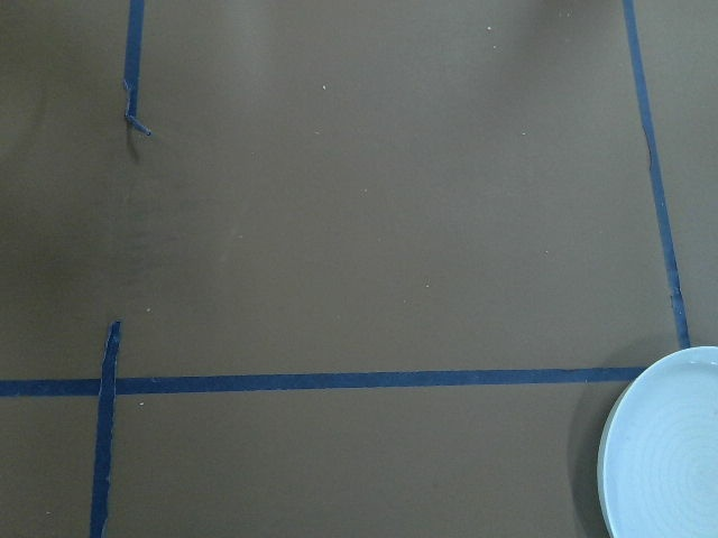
Tell me: the spot at x=509, y=135 or the spot at x=44, y=186, which is nearer the camera?
=> The spot at x=44, y=186.
So how far is the spot at x=51, y=225 from the spot at x=509, y=135? (in cm)
=> Around 32.8cm.
How far does the spot at x=320, y=256 lie from the point of view of this shot? (in cm)
=> Around 35.6cm.
How long would a straight line from the spot at x=320, y=256 to the spot at x=44, y=186 be? (in cm)
=> Around 18.2cm.
Guess how far the spot at x=226, y=402 is from the lens. (in cm)
=> Around 32.6cm.
